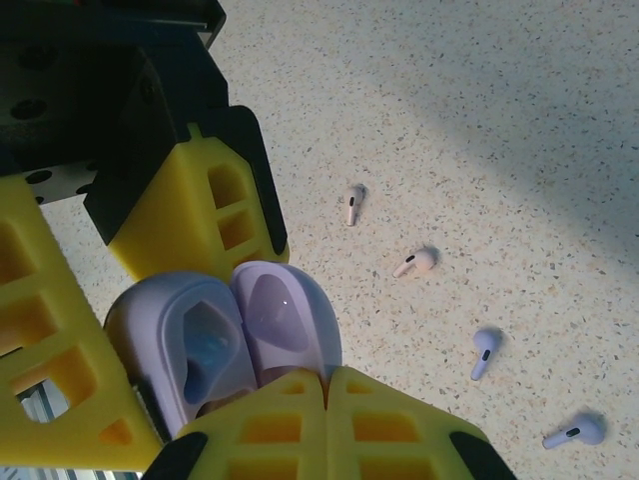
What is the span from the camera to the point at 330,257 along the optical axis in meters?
0.328

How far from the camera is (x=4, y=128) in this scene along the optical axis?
80 mm

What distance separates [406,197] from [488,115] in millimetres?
91

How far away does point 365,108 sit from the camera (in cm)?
35.6

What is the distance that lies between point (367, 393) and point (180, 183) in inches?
2.35

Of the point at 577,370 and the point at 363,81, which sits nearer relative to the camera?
the point at 577,370

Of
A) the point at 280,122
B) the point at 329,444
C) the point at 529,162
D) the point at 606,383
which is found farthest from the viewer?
the point at 280,122

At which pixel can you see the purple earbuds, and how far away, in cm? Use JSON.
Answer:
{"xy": [484, 352], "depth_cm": 25.2}

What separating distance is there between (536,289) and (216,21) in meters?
0.252

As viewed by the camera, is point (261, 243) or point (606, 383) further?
point (606, 383)

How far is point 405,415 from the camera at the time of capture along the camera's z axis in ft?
0.228

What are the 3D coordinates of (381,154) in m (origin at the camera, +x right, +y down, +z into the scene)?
(0.052, -0.077, 0.336)

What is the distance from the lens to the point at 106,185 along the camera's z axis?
0.107 metres

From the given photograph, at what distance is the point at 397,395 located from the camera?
0.075 meters

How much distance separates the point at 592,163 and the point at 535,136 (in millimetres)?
43

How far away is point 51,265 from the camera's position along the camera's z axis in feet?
0.212

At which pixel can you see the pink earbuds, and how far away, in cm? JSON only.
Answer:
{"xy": [351, 206], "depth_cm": 32.0}

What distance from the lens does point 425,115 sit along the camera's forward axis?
13.02 inches

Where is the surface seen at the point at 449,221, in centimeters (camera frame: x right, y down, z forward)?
(9.8, -1.7, 29.8)
